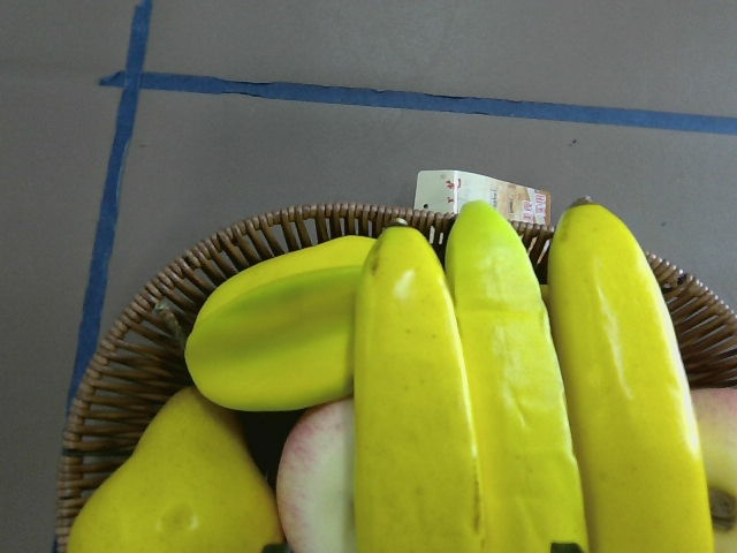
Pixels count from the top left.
Distance from camera to the point at (570, 181) minus distance to the point at (567, 362): what is it in cm? -> The gap is 11.8cm.
If I drew a straight line from the point at (136, 482) to the point at (570, 181), how long would it be in cm? -> About 24.9cm.
Please report the distance between the lens and the point at (502, 480). (Unit: cm) -> Roughly 15.6cm.
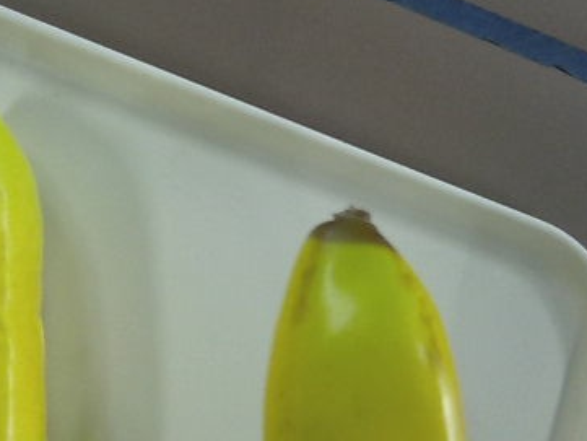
If I drew a straight line from the point at (345, 401) to the point at (530, 428), how long would it be in cm? -> About 10.2cm.
Please report the distance between the lens and the point at (530, 428). (Unit: cm) -> Roughly 21.3cm.
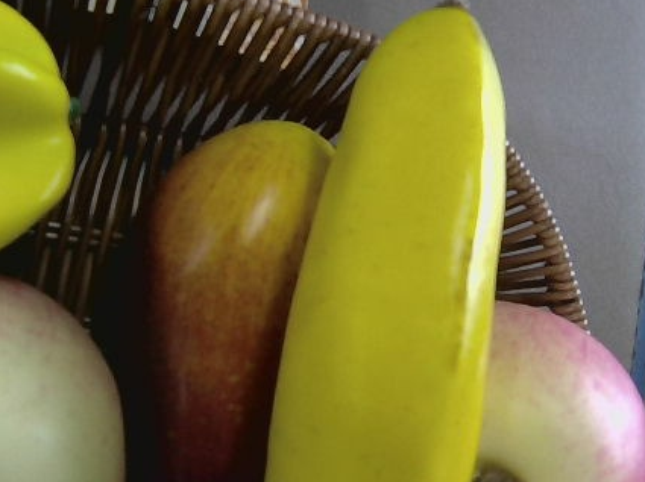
If I drew a straight line from the point at (50, 437) to the point at (141, 238), how long would it be in cm? -> About 5.0cm.
Please report the distance between the lens and the point at (261, 234). (Unit: cm) -> Roughly 14.5cm.
